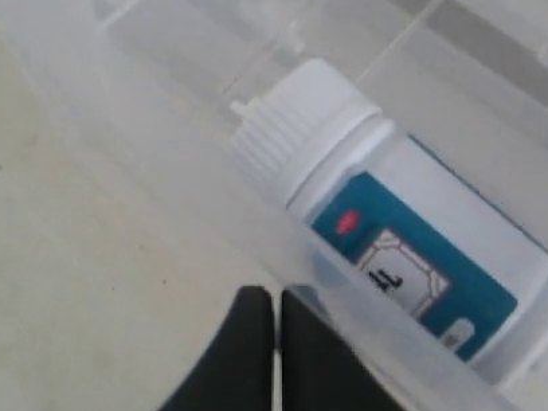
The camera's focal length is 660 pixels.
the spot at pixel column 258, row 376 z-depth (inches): 3.4
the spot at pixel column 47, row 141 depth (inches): 13.4
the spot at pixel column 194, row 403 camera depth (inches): 3.2
